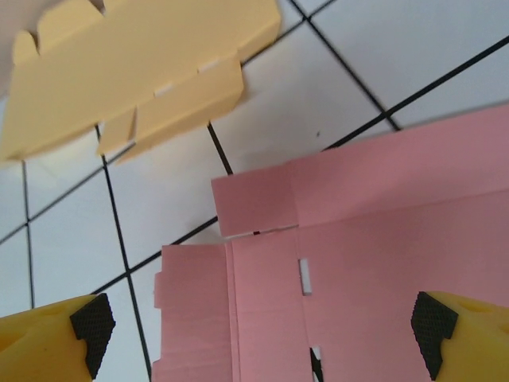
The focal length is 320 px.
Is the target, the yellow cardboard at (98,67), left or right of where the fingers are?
left
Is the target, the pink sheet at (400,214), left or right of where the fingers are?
right
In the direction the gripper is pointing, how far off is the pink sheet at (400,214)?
Roughly 7 centimeters ahead of the tips.
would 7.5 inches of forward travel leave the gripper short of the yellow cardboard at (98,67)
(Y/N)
Y.
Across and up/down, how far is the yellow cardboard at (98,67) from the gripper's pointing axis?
You'd move 16 centimeters to the left and 5 centimeters up.
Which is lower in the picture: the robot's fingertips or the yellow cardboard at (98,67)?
The robot's fingertips are lower in the picture.
